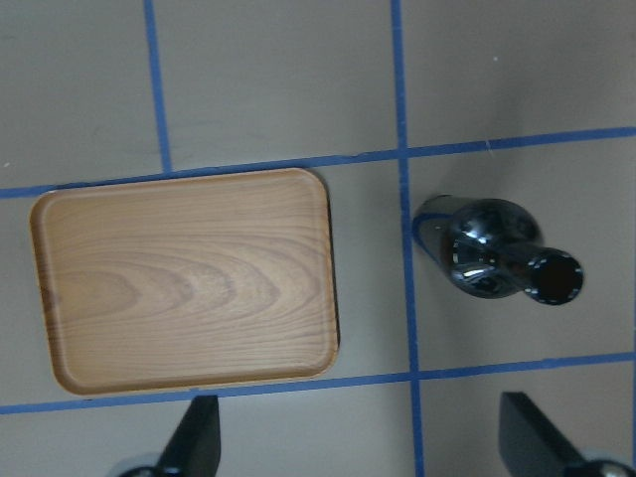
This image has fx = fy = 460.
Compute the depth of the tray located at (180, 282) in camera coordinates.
About 49.2 centimeters from the camera.
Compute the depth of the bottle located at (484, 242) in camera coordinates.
About 30.8 centimeters from the camera.
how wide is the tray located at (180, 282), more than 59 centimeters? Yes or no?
no
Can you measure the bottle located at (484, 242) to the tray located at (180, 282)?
The distance is about 32.1 centimeters.
